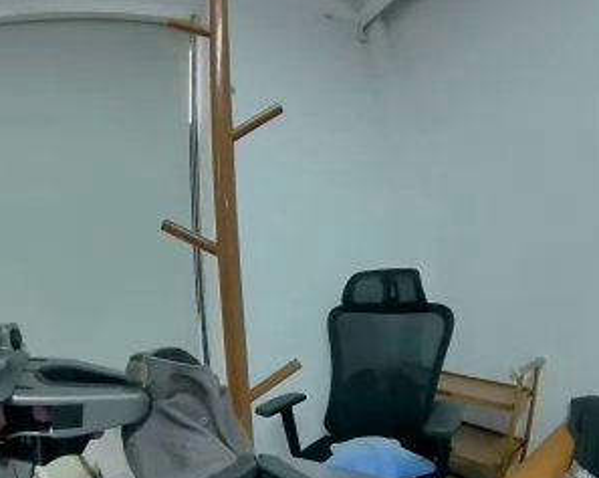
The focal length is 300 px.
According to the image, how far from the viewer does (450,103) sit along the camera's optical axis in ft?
5.204

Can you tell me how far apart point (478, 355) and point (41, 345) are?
2041mm

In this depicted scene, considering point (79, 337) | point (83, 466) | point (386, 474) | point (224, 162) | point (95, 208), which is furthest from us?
point (95, 208)

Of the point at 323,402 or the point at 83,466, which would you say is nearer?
the point at 83,466

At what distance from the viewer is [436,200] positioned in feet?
5.369

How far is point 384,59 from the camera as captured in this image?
1.962 m

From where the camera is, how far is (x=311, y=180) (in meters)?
1.547

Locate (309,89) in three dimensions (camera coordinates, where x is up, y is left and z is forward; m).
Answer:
(0.816, -0.065, 1.672)

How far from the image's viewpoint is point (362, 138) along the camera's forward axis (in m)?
1.800

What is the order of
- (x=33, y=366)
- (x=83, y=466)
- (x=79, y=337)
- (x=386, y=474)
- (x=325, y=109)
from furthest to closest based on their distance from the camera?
(x=325, y=109)
(x=79, y=337)
(x=83, y=466)
(x=386, y=474)
(x=33, y=366)

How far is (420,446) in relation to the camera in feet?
3.163

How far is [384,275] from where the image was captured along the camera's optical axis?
1.304m

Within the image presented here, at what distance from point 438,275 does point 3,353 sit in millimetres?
1727

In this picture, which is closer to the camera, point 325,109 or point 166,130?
point 166,130

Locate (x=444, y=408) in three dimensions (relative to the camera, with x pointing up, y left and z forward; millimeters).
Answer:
(-488, -457, 802)

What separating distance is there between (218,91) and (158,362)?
1.377 feet

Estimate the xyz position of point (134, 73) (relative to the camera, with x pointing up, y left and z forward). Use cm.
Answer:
(92.0, 83.5, 146.2)

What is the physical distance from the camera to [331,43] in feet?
6.101

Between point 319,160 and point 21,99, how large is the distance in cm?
153.1

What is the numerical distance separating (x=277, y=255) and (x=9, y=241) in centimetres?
122.1

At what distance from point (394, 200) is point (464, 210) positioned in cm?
43.6

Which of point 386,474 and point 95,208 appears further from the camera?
point 95,208

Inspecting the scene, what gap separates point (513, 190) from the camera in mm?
1293
